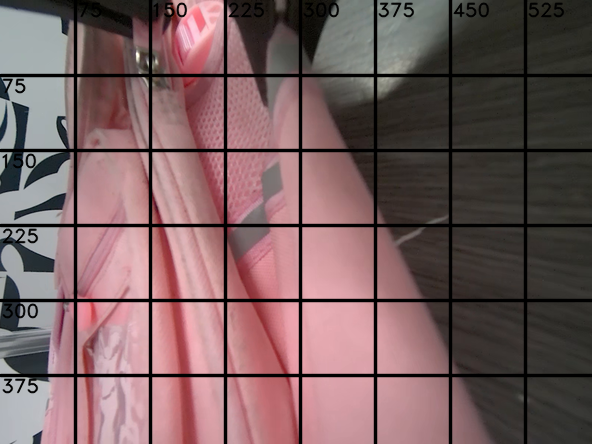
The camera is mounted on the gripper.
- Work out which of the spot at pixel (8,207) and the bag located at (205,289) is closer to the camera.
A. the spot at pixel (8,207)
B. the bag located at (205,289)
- B. the bag located at (205,289)
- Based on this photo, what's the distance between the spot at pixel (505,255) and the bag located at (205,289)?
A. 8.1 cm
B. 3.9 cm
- A. 8.1 cm
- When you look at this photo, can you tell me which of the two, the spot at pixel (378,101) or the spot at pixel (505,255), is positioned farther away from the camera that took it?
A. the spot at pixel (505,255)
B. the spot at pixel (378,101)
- B. the spot at pixel (378,101)
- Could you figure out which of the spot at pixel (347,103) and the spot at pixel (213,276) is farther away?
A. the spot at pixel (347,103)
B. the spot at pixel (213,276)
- A. the spot at pixel (347,103)
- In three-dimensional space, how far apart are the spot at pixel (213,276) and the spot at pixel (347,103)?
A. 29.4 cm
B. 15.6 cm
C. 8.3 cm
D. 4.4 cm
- C. 8.3 cm
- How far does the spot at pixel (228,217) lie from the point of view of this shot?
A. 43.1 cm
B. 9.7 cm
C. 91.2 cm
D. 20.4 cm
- B. 9.7 cm
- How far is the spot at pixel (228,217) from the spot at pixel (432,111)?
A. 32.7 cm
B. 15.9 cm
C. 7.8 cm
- C. 7.8 cm
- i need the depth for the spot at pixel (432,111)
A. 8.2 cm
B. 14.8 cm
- A. 8.2 cm
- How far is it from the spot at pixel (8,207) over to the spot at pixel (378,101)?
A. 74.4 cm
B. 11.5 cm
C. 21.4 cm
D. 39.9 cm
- A. 74.4 cm
